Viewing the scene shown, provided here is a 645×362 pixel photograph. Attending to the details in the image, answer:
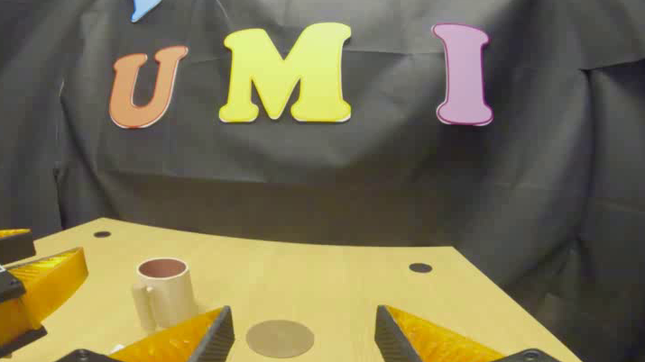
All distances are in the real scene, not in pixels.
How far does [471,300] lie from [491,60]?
674 millimetres

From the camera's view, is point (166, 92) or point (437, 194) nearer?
point (437, 194)

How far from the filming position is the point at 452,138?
0.67 meters

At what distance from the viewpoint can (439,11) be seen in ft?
2.14

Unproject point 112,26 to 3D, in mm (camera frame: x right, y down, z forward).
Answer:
(-896, -771, 818)

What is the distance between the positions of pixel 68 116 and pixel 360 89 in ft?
3.77

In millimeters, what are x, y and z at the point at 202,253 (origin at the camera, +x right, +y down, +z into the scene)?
(-288, 199, 636)

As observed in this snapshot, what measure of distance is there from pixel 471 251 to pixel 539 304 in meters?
0.33

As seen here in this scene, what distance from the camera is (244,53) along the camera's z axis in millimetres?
763

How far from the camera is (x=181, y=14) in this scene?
785 millimetres

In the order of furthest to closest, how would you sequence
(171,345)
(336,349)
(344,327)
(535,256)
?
(535,256) → (344,327) → (336,349) → (171,345)

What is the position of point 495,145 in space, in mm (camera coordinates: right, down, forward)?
(452, -106, 652)

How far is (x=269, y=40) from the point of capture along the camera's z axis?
2.455ft

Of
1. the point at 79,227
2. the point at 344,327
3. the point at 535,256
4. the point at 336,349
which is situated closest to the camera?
the point at 336,349

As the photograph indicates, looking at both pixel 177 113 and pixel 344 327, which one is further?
pixel 177 113

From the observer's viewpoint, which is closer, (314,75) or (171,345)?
(171,345)

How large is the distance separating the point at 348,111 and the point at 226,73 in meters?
0.39

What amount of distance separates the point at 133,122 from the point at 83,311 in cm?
73.8

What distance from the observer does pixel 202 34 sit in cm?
77.9

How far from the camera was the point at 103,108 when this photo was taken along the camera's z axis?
829mm

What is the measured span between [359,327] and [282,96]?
0.65 m

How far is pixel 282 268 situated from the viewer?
58.7 cm

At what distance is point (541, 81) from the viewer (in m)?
0.60
